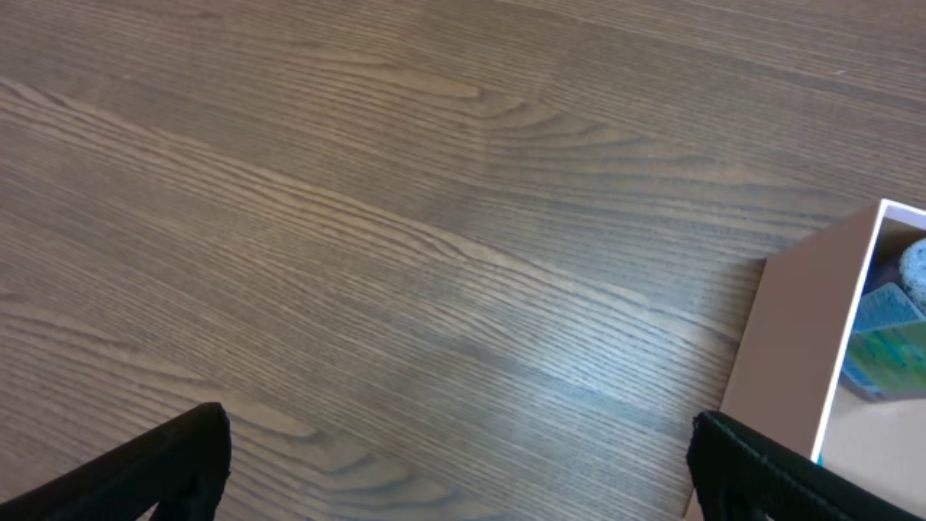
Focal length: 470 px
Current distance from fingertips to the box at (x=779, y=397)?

I estimate 22.0cm.

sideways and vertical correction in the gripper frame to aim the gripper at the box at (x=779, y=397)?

You'd move 16.2cm to the right and 9.6cm down.

